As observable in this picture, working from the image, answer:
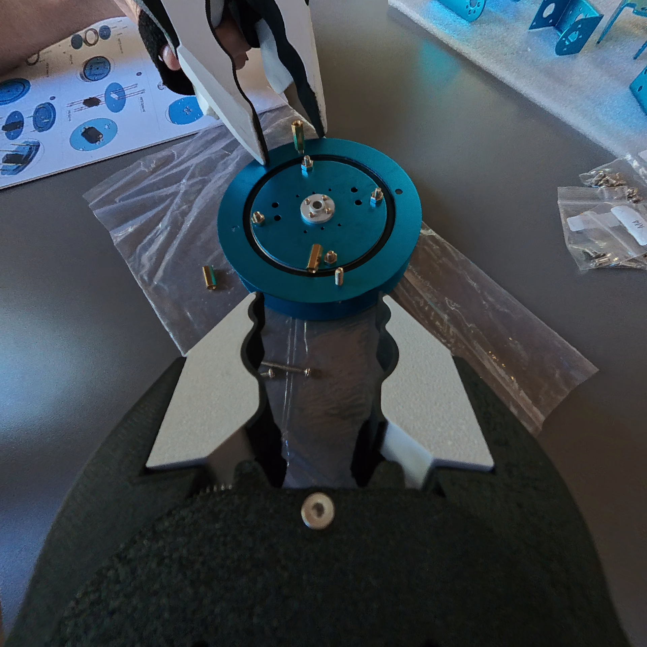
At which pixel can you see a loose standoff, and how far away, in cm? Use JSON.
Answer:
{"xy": [209, 277], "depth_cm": 17.2}

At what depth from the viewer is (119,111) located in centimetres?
24.0

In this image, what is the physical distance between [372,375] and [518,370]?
0.260 ft

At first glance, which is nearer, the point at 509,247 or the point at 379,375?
the point at 379,375

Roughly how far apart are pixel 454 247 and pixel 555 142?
12.5 cm

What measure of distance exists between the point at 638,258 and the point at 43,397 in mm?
355

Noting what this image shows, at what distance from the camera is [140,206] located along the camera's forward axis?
201mm

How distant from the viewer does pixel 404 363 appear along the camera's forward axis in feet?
0.290

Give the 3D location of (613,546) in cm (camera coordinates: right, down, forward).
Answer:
(12.8, 9.8, 11.9)

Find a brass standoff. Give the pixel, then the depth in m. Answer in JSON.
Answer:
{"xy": [297, 134], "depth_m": 0.165}

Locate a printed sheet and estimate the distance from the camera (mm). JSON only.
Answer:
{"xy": [70, 105], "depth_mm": 245}

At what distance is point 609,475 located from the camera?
0.423 ft

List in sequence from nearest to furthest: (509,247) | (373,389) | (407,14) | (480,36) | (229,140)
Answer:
(373,389), (509,247), (229,140), (480,36), (407,14)

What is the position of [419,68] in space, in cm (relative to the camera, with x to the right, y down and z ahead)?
(8.5, -22.6, 24.0)

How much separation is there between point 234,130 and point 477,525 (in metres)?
0.207

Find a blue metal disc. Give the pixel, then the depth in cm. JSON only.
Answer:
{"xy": [231, 227], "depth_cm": 15.9}

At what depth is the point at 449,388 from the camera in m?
0.079

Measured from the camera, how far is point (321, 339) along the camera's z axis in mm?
160

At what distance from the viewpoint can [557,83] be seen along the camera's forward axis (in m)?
0.220

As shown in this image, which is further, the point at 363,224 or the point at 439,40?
the point at 439,40

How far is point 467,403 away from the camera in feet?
0.245

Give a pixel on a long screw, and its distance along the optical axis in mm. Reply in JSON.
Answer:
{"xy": [285, 368], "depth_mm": 152}
